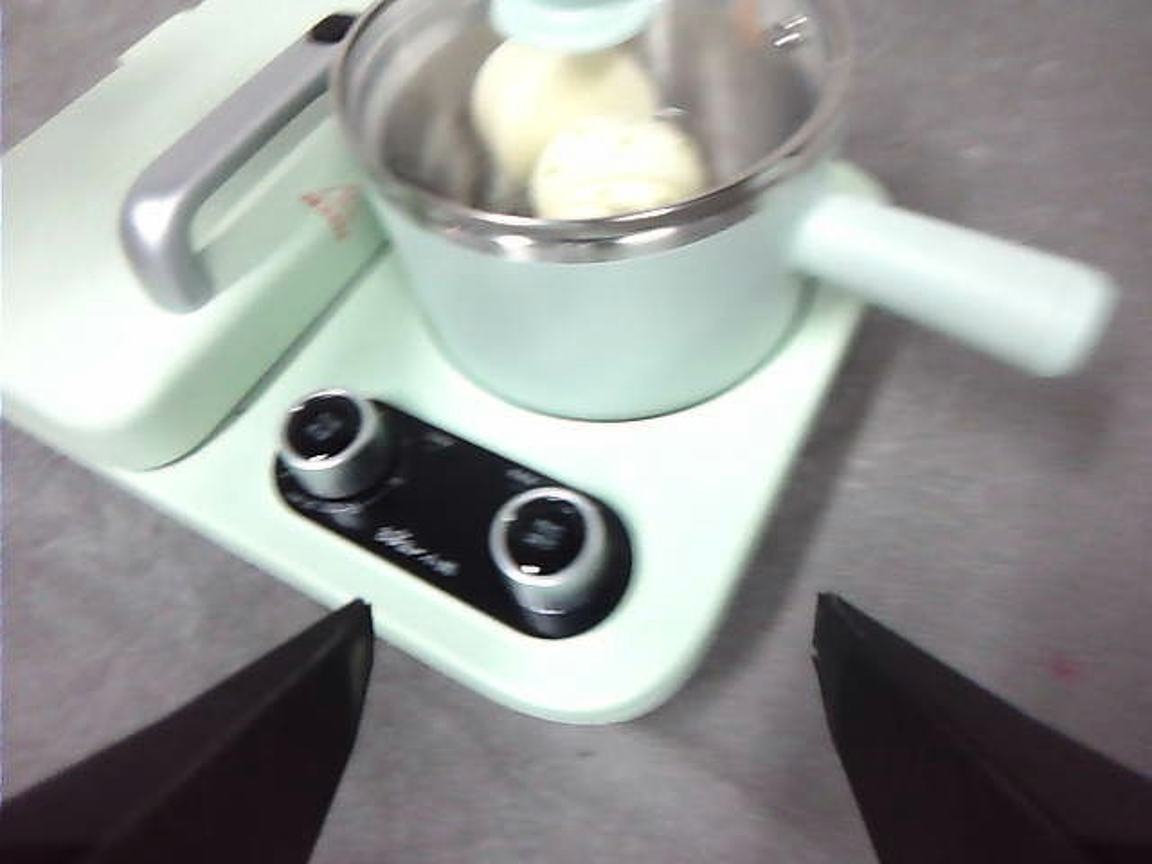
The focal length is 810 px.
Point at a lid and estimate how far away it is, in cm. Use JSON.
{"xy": [542, 130], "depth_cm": 28.4}
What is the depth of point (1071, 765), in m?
0.08
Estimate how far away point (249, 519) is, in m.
0.28
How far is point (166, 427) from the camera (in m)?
0.28
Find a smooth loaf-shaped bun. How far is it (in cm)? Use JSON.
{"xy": [609, 166], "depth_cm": 26.2}
